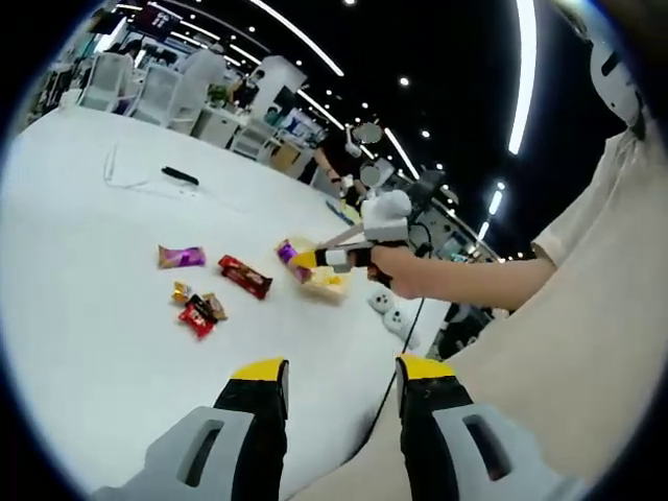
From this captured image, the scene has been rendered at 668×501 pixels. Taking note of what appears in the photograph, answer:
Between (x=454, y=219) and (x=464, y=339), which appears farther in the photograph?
(x=454, y=219)

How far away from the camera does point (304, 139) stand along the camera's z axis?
4.605m

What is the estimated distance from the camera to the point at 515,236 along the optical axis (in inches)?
159.53

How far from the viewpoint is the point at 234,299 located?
1.034 ft

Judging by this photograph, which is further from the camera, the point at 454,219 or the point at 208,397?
the point at 454,219

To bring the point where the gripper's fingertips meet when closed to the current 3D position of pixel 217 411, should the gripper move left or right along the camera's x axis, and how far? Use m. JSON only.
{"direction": "left", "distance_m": 0.039}

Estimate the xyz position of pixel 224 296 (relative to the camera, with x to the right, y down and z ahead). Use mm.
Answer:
(-174, 64, 304)

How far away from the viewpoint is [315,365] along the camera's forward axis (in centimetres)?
31.6

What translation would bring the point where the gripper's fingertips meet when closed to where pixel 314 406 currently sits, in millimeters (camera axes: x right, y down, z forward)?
(-30, 155, 125)

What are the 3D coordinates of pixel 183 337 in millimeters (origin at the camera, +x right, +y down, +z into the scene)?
(-186, 98, 204)

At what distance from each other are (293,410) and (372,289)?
53.3 centimetres

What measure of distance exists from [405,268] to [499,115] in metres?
3.490

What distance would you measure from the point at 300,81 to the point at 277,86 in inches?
24.95

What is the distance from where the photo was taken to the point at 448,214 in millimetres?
5094

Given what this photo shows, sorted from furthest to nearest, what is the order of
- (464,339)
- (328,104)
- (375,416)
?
(328,104), (464,339), (375,416)

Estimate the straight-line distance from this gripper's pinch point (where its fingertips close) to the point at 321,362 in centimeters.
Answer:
23.9

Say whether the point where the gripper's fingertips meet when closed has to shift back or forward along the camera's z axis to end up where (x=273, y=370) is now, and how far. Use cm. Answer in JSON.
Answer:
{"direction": "back", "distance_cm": 3.2}

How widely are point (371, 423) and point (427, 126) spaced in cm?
502.1

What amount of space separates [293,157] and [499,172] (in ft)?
13.540

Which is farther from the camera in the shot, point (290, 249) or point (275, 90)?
point (275, 90)

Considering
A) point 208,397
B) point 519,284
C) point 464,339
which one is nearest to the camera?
point 208,397

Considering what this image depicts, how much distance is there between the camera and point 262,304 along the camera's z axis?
0.350 metres

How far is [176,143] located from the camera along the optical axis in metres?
0.588

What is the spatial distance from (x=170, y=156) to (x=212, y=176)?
0.172 metres

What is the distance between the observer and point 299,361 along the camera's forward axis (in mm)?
301

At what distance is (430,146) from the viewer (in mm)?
4470

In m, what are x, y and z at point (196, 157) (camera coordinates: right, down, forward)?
(-0.507, -0.351, 0.616)
